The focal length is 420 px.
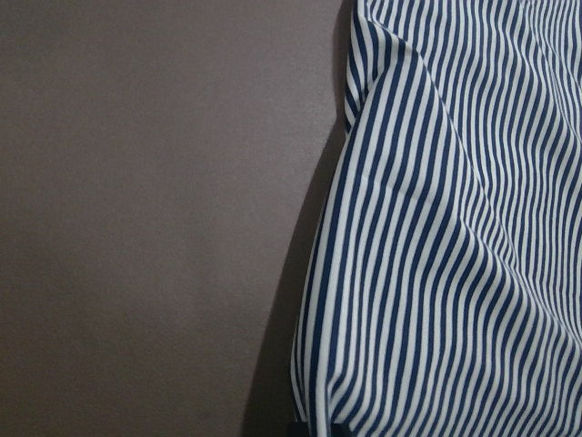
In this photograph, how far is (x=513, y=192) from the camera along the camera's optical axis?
0.233 metres

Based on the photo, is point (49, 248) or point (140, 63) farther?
point (140, 63)

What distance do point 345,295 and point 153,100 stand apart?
0.106 meters

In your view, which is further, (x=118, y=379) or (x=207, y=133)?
(x=207, y=133)

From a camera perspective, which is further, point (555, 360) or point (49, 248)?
point (555, 360)

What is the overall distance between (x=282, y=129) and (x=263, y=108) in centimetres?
1.2

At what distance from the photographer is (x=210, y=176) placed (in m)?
0.166

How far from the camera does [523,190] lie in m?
0.237

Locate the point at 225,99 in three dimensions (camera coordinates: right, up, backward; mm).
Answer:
(-27, 50, -175)

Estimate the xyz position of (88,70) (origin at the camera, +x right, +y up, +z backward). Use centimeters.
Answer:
(-7.4, 5.5, -15.3)

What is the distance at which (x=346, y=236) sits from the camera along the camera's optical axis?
0.581ft

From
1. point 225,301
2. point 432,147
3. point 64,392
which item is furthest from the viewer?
point 432,147

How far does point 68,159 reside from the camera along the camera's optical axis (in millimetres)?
145

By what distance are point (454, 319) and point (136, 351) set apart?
137mm

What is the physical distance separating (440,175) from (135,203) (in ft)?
0.439

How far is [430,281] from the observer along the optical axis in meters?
0.193

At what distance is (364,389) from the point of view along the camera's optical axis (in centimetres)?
16.4

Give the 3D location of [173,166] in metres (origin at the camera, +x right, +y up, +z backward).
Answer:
(-0.045, 0.021, -0.160)

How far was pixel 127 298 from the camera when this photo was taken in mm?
145

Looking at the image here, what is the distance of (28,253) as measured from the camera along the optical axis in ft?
0.443

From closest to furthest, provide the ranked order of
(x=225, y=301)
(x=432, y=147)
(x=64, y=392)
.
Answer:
(x=64, y=392) < (x=225, y=301) < (x=432, y=147)

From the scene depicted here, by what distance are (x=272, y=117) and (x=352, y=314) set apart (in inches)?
3.51

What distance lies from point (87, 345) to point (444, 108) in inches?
7.20
